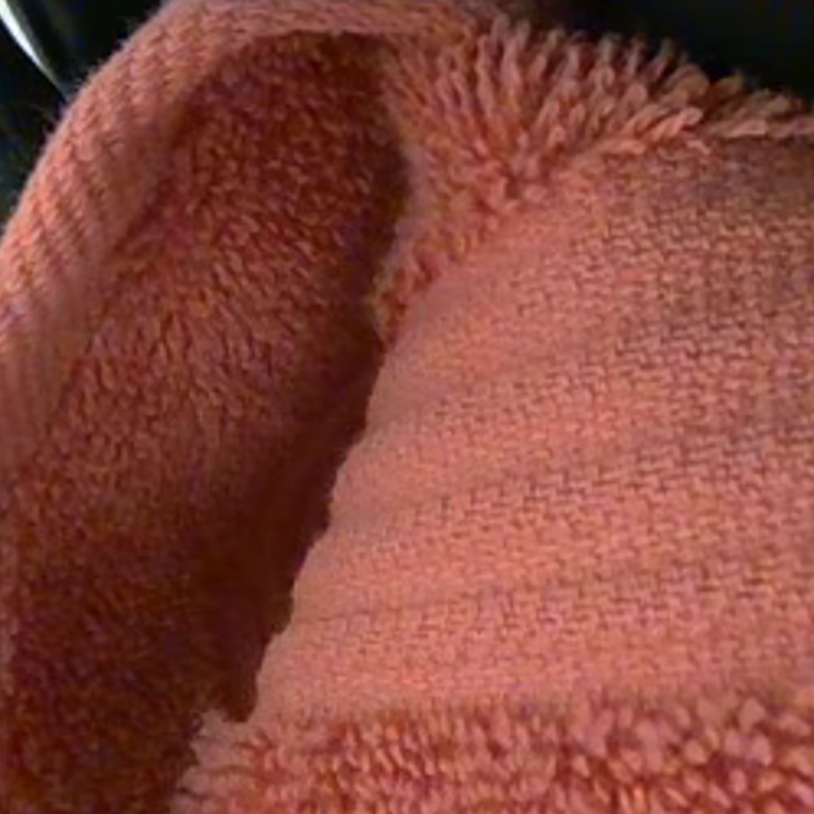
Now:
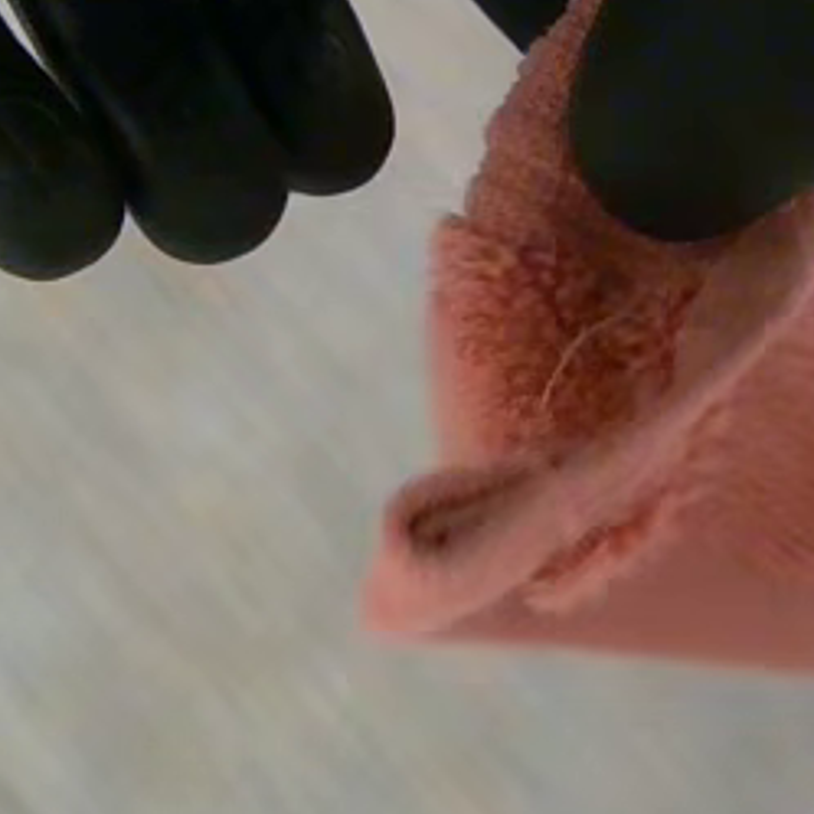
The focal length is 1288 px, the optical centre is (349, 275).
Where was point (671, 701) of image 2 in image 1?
out of view
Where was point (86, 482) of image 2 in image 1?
out of view
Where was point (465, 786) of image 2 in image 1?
out of view
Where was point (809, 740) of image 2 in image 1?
out of view
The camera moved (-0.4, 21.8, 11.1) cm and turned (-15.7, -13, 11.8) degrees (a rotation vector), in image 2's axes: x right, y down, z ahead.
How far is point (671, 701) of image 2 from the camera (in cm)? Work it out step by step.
Match in image 1: out of view, so can't triangulate
Depth by eye ≈ 53.6 cm
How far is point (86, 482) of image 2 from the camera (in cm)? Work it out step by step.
Match in image 1: out of view, so can't triangulate
Depth by eye ≈ 53.8 cm
